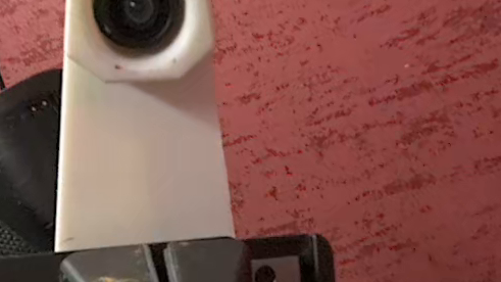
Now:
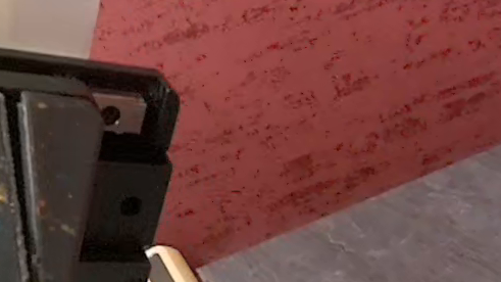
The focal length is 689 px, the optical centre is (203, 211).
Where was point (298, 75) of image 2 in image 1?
out of view
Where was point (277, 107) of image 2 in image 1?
out of view
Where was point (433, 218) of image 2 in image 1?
out of view
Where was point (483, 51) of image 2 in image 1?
out of view
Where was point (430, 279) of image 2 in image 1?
out of view
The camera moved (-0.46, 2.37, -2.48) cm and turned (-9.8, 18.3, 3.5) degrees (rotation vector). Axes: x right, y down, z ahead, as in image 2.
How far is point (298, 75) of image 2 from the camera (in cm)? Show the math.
In image 1: out of view, so can't triangulate
Depth by eye ≈ 75.0 cm
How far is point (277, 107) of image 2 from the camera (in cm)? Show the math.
In image 1: out of view, so can't triangulate
Depth by eye ≈ 76.3 cm
